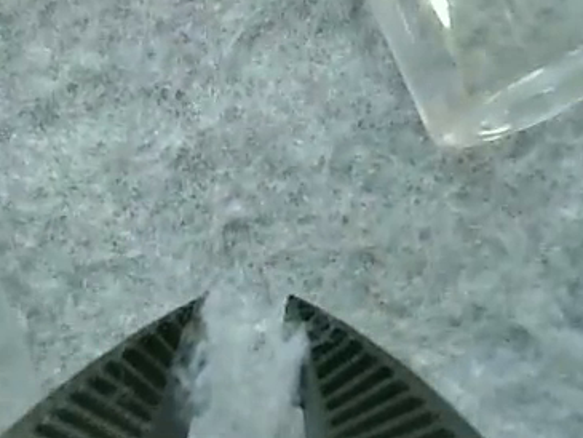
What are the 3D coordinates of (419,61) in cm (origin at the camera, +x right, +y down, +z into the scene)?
(2.6, -3.3, 15.1)

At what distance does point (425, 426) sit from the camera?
0.105 meters

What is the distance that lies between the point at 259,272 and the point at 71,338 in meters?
0.042

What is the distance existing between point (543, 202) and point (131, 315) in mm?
86

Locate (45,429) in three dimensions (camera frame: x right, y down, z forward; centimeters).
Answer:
(-3.3, 2.8, 9.6)

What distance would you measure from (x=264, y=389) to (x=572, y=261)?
6.4 cm

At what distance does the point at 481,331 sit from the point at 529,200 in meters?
0.027

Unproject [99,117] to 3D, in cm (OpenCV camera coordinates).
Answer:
(-4.2, -2.2, 15.6)

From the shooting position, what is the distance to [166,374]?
112 millimetres

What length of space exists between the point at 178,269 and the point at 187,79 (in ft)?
0.136

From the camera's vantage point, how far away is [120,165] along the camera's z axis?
154 mm

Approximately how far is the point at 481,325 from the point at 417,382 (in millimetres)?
34

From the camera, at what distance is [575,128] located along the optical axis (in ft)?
0.477

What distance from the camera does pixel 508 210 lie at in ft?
0.473

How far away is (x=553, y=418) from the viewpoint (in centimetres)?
13.7

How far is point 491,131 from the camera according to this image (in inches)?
5.79

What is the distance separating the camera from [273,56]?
6.06 inches

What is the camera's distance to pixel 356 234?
0.480 feet
